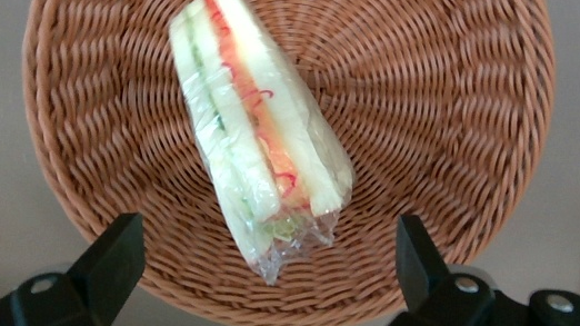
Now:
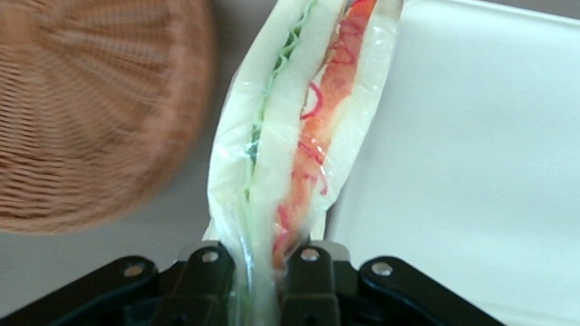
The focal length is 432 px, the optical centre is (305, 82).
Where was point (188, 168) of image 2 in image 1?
hidden
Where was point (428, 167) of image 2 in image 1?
out of view
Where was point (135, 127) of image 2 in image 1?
[412, 194]
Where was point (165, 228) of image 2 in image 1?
hidden
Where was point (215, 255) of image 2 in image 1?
on the gripper
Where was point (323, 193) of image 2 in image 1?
moved
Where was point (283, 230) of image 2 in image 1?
moved
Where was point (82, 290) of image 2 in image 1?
on the gripper
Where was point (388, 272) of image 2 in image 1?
on the gripper
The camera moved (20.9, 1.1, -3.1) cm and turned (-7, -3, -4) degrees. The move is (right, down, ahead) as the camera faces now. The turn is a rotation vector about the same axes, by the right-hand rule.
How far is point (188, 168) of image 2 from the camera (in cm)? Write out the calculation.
Same point in image 1: hidden, so can't triangulate
Estimated depth ≈ 34.6 cm
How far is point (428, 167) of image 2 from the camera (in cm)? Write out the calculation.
Same point in image 1: out of view, so can't triangulate
Estimated depth ≈ 33.2 cm
